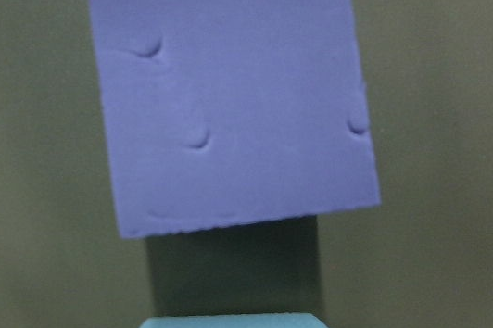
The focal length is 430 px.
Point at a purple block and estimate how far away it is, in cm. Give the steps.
Pixel: (236, 118)
Endpoints: (104, 115), (363, 82)
Size in pixels = √((363 - 104)² + (115 - 82)²) = 261 px
Real size ≈ 6.0 cm
Distance = focal length · real size / size in pixels = 430 · 6.0 / 261 = 9.9 cm
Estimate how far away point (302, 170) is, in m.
0.10
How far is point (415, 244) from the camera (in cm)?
15.7
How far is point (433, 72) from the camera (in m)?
0.16
